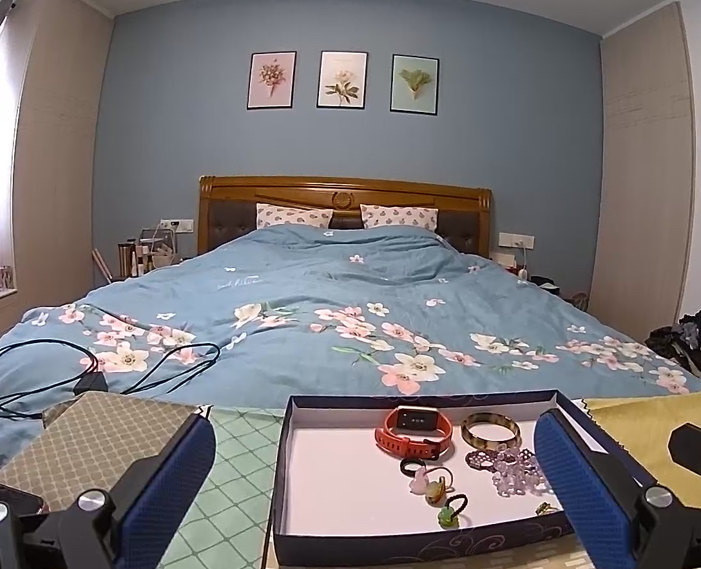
The distance from the camera to the spot at (414, 204) is 7.6 feet.
Straight-line distance, the spot at (414, 204) to the spot at (439, 143): 1.4 feet.
Of the spot at (480, 73) and the spot at (109, 453), the one with the larger depth is the spot at (480, 73).
The distance from the camera to the spot at (439, 143) is 7.6 feet.
Measured point to point, the spot at (484, 530) and the spot at (222, 203) are 7.8 feet apart.
The camera's distance to the spot at (222, 203) comes out to 7.6 feet.
distance from the spot at (480, 73) to the spot at (174, 42) is roughly 6.9 feet
The estimated depth of the spot at (484, 530) from the camera is 0.7 feet.
